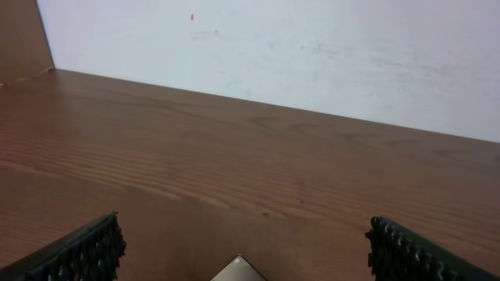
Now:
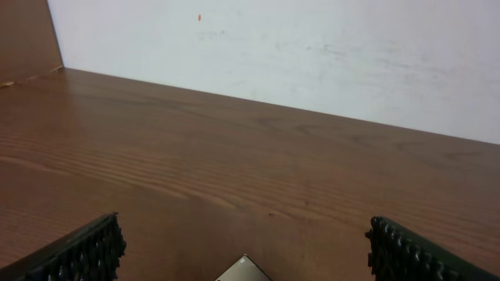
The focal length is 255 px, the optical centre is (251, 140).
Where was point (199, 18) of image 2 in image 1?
[192, 17]
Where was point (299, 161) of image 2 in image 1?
[294, 160]
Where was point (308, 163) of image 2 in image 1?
[303, 162]
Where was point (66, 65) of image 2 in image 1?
[56, 66]
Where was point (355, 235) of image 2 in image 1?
[350, 233]
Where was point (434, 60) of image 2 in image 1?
[427, 58]
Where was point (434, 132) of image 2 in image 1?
[427, 130]
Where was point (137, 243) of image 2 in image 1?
[130, 245]
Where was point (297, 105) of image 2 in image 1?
[291, 104]
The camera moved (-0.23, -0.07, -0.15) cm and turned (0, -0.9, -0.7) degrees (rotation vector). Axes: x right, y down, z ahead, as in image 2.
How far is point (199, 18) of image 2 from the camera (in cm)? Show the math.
Same point in image 1: (192, 17)
Lens distortion: small
Without the rotation = (192, 17) rotated by (0, 0.9, 0.7) degrees = (198, 17)
Disparity in x = 198 - 199 = -1 px, too small to triangulate
Estimated depth: about 55.1 cm
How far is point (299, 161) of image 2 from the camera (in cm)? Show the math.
Same point in image 1: (294, 160)
Lens distortion: small
Without the rotation = (294, 160) rotated by (0, 0.9, 0.7) degrees = (298, 161)
Disparity in x = 298 - 299 = -1 px, too small to triangulate
Estimated depth: about 42.2 cm
